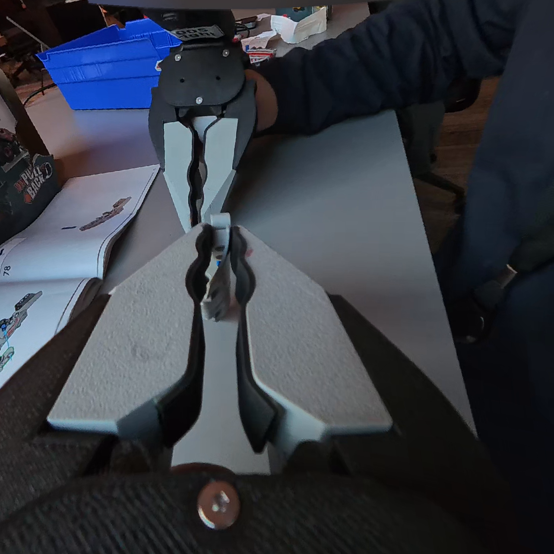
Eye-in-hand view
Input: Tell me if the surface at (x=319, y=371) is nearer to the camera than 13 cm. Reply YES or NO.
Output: YES.
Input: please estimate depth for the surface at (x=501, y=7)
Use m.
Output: Depth: 0.319 m.
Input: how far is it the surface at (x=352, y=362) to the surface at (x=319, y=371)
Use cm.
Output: The distance is about 0.8 cm.
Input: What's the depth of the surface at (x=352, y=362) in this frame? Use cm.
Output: Estimated at 8.0 cm.
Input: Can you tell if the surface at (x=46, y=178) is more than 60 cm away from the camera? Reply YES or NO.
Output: NO.
